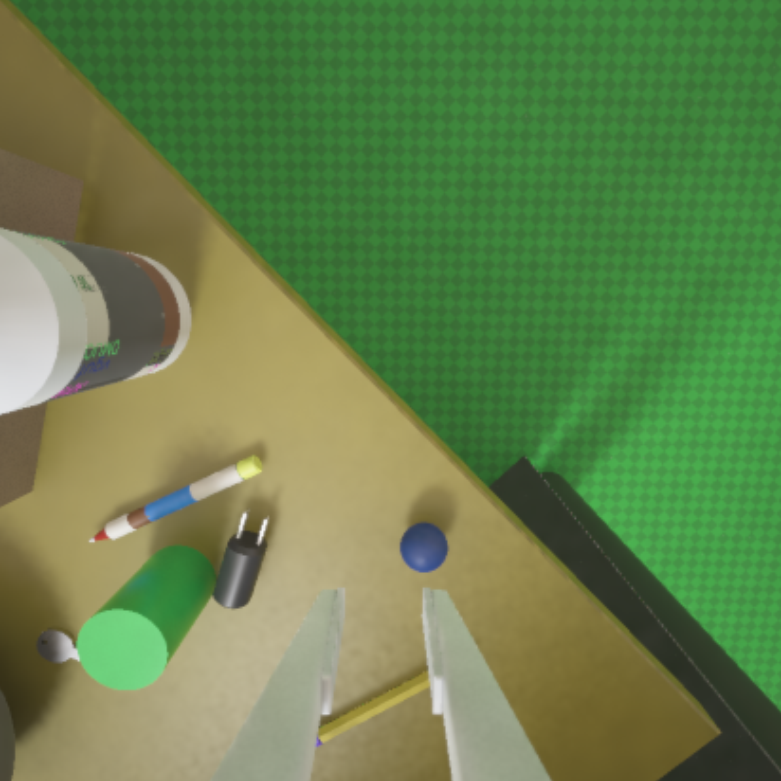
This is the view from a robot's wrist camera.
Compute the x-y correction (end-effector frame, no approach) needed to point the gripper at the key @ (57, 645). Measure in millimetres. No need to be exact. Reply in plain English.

213 millimetres left and 138 millimetres down to line up with the key @ (57, 645).

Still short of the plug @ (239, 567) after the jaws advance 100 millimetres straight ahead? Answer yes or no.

Yes

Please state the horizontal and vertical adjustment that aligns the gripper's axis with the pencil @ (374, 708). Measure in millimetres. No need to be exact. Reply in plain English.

You'd go 8 millimetres left and 178 millimetres down.

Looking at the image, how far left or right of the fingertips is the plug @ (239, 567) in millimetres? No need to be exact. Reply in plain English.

It comes to 85 millimetres left.

